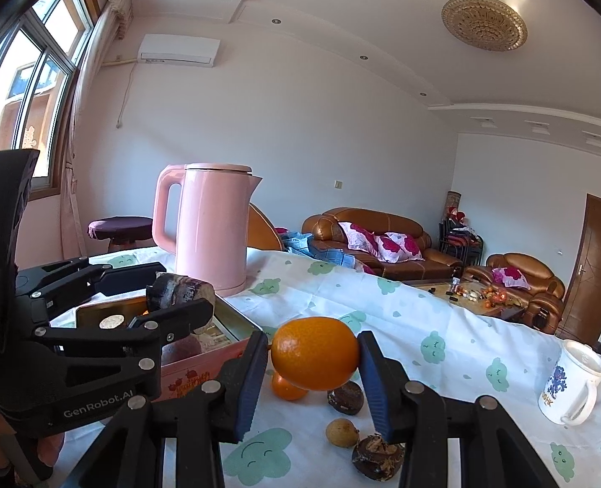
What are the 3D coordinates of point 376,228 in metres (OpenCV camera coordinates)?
(0.911, -0.196, 3.004)

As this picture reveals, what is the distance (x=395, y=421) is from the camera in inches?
2.16

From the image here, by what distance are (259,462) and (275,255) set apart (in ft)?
1.406

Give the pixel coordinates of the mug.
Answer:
[573,387]

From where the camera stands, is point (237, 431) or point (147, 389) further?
point (147, 389)

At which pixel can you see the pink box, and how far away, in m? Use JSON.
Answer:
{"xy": [207, 360], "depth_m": 0.207}

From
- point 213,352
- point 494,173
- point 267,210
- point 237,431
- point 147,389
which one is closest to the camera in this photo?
point 237,431

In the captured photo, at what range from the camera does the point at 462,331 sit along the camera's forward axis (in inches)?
13.25

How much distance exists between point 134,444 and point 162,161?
2558mm

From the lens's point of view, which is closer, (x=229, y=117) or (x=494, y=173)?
(x=229, y=117)

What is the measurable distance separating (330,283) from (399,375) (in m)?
0.392

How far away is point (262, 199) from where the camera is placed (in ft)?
8.719

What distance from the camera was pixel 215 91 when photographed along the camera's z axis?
214.9cm

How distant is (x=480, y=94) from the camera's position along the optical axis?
8.127ft

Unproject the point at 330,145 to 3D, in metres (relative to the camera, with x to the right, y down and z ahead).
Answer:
(0.348, -1.167, 2.881)

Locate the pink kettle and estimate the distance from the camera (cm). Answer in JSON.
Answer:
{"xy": [211, 230], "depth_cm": 41.2}

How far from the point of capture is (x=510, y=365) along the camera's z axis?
0.266 metres

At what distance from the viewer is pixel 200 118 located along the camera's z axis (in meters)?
2.168

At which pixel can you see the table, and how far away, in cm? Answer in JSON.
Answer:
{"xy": [454, 318], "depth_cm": 35.7}

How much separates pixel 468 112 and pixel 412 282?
2.937 meters

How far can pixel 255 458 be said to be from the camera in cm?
14.7
